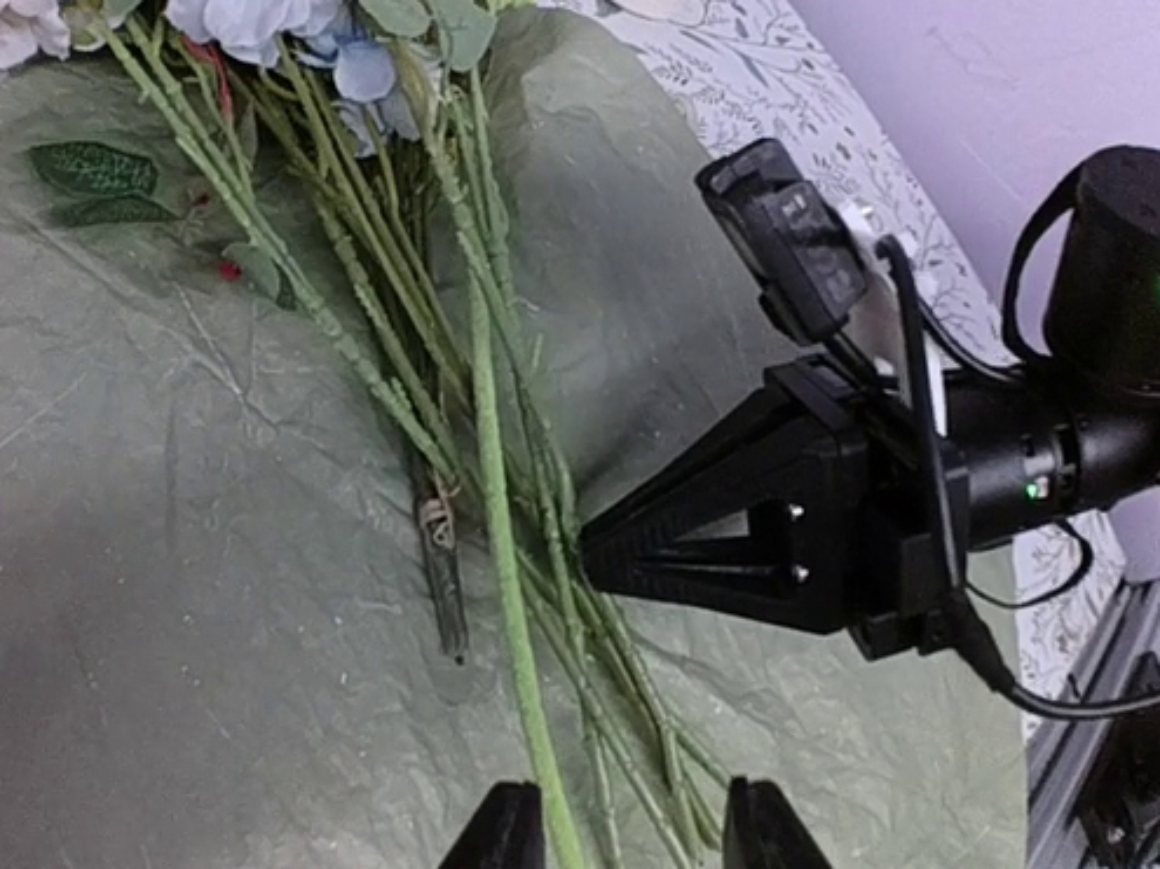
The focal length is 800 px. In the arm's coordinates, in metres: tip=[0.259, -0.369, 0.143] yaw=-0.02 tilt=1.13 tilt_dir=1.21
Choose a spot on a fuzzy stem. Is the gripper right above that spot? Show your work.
Fuzzy stem: pixel (505, 563)
Where the gripper would land: (353, 826)
Gap right in the image ≈ 0.025 m
Gap up in the image ≈ 0.075 m
Image right, in the arm's axes = (cos(yaw), sin(yaw)) = (cos(-0.02), sin(-0.02)) = (1.000, -0.020)
Image up, in the arm's axes = (-sin(yaw), cos(yaw)) = (0.020, 1.000)
Move = gap right · image right + gap up · image up = 0.025 · (1.000, -0.020) + 0.075 · (0.020, 1.000) = (0.027, 0.074) m
New position = tip + move = (0.259, -0.369) + (0.027, 0.074) = (0.286, -0.295) m
Length of the move = √(0.027² + 0.074²) = 0.079 m
Lined up (within 0.02 m)? 0.079 ≥ 0.02, so no
